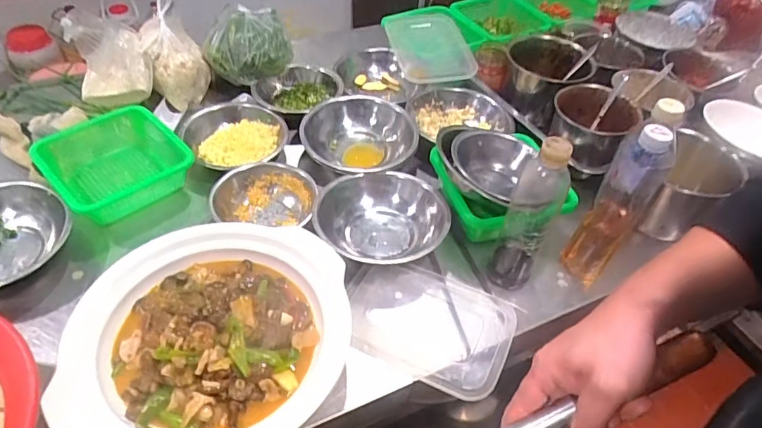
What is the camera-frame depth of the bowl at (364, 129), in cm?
82.6
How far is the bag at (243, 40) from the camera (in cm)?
89.7
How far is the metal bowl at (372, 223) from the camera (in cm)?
69.9
